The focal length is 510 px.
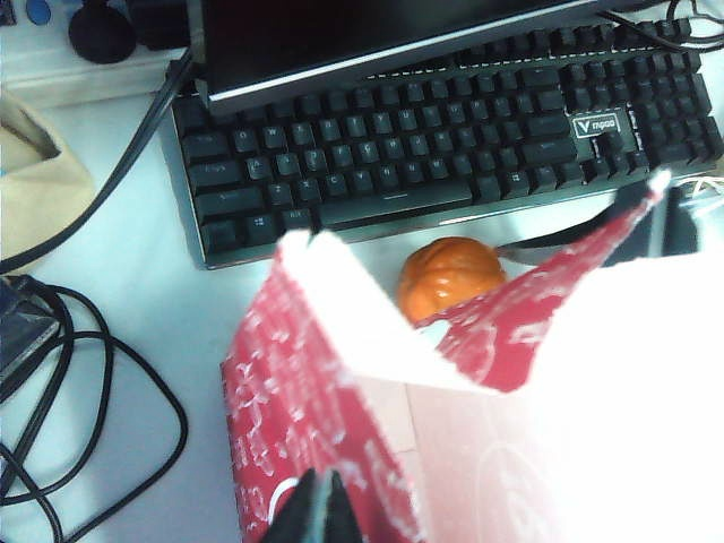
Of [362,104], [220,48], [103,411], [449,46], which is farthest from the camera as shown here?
[362,104]

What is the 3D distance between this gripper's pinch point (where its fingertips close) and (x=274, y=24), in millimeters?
170

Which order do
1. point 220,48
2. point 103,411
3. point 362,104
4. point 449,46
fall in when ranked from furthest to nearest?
point 362,104 → point 103,411 → point 449,46 → point 220,48

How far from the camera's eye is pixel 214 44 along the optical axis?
7.65 inches

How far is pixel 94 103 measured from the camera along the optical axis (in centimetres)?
35.2

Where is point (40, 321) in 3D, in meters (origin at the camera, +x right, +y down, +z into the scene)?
(-0.184, 0.027, 0.287)

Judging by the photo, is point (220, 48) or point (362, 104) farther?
point (362, 104)

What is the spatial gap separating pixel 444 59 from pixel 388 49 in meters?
0.150

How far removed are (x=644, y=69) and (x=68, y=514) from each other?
20.34 inches

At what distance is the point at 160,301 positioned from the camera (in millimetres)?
333

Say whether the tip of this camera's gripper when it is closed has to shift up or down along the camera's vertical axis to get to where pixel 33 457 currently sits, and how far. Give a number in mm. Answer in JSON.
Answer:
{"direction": "down", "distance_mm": 68}

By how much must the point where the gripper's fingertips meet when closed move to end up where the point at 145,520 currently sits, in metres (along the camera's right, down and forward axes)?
(-0.123, 0.107, 0.207)

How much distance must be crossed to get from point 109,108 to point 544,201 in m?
0.322

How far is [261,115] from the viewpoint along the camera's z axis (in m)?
0.336

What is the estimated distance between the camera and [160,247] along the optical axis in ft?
1.118

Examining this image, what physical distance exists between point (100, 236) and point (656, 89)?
1.450 feet

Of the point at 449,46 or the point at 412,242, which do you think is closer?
the point at 449,46

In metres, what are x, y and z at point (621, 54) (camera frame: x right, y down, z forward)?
(0.205, -0.179, 0.423)

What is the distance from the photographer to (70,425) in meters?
0.304

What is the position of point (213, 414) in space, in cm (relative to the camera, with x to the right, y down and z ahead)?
(-10.0, 8.9, 32.5)

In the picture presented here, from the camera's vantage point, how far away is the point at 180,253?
13.50 inches

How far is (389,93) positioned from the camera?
0.362 meters

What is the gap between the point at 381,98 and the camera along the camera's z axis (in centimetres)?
36.0

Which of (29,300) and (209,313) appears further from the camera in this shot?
(209,313)

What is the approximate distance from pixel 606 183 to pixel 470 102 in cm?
13.1

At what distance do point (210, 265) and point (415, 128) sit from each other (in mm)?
170

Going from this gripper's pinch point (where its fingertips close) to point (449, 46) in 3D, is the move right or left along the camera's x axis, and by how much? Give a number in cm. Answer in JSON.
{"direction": "right", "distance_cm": 5.0}
